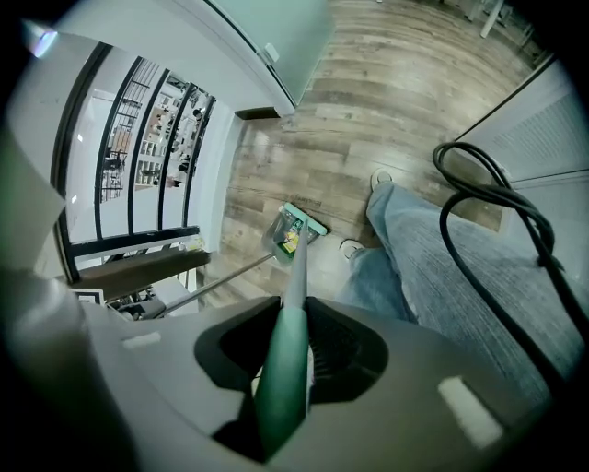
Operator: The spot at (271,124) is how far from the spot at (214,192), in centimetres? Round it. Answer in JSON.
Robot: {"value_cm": 59}
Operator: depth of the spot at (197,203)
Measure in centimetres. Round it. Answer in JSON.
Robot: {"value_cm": 95}
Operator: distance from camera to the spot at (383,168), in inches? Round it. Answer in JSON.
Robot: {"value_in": 23}
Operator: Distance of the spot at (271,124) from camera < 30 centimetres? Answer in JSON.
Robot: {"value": false}
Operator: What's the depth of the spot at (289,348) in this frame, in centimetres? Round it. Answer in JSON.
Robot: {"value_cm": 6}
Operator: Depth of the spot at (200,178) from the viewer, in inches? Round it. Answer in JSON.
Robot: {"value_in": 36}
